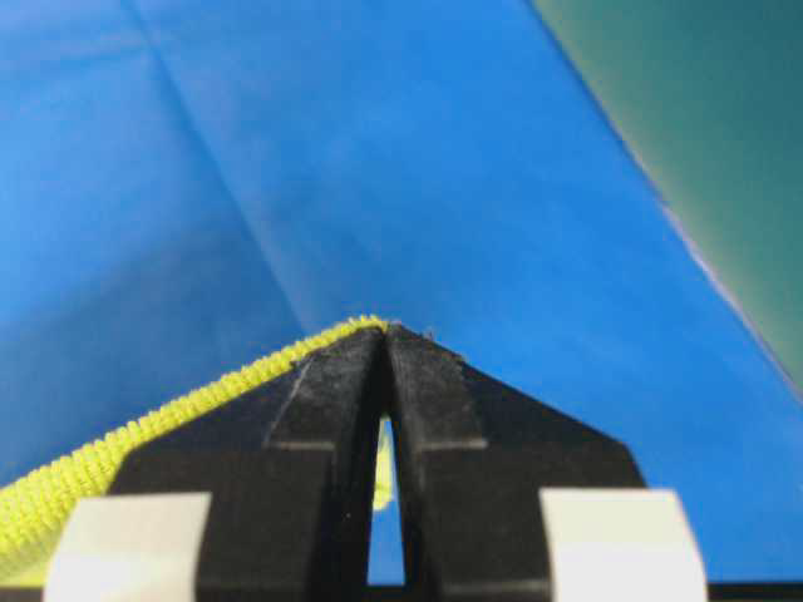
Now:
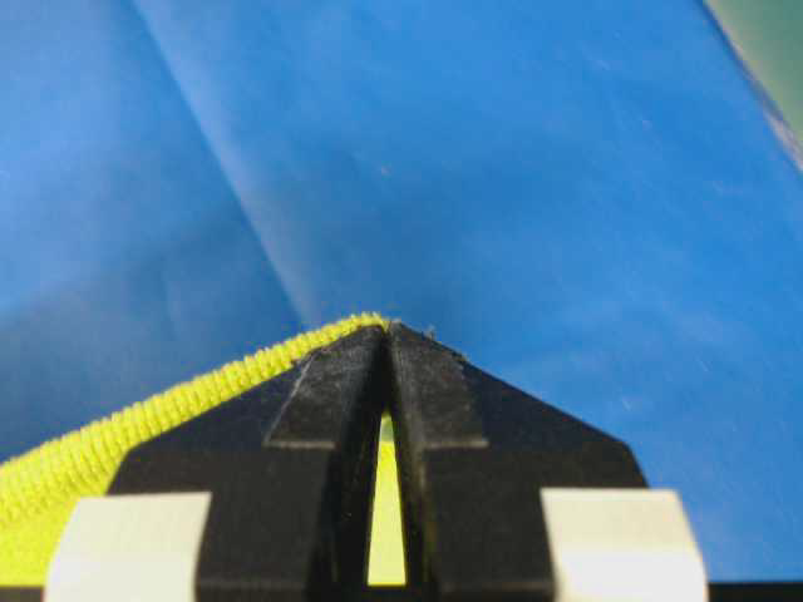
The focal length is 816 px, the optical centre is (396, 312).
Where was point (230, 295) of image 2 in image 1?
[231, 324]
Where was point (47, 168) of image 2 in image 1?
[92, 236]
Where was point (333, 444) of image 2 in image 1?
on the gripper
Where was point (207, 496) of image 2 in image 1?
on the gripper
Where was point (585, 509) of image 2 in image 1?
on the gripper
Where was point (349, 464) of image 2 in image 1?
on the gripper
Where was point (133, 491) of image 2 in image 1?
on the gripper
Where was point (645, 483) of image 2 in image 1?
on the gripper
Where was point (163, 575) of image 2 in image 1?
on the gripper
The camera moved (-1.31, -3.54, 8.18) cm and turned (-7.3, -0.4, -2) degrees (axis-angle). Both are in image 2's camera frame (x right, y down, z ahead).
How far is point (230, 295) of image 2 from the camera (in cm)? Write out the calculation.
Match in image 1: (231, 324)
Lens distortion: small
Without the rotation = (231, 324) rotated by (7.3, 0.4, 2) degrees = (237, 214)
Parallax in y = 214 - 295 = -81 px
Pixels from centre = 214 - 312 = -98 px
Depth = (focal length · move down - pixels from centre · move ahead) / parallax = (816 · (-3.54) - (-98) · 8.18) / (-81) = (-2888.64 - (-801.64)) / (-81) = -2087 / (-81) = 25.8 cm
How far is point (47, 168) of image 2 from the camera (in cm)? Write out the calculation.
Match in image 1: (92, 236)
Lens distortion: small
Without the rotation = (92, 236) rotated by (7.3, 0.4, 2) degrees = (97, 119)
Parallax in x = 97 - 47 = 50 px
Pixels from centre = 97 - 396 = -299 px
Depth = (focal length · move right - pixels from centre · move ahead) / parallax = (816 · (-1.31) - (-299) · 8.18) / 50 = (-1068.96 - (-2445.82)) / 50 = 1376.86 / 50 = 27.5 cm
